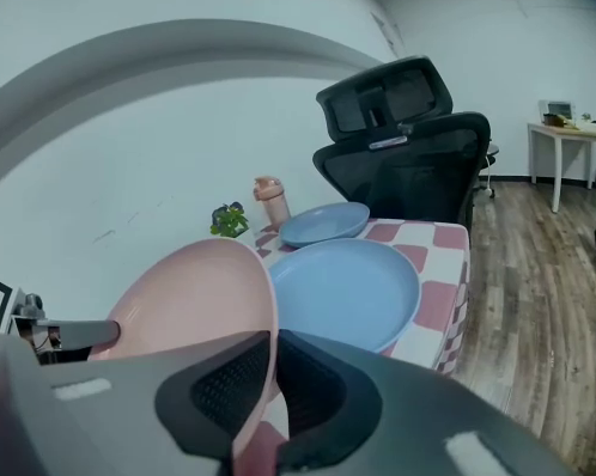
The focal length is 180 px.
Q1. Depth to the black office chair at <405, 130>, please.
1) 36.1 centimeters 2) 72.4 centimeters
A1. 1

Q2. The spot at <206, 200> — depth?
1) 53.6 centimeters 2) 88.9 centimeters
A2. 1

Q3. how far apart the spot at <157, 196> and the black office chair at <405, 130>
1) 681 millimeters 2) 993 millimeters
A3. 1

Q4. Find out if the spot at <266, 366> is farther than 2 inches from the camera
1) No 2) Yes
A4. 2

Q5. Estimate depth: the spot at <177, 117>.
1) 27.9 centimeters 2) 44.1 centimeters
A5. 2

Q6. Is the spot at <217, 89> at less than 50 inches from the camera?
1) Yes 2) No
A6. 1

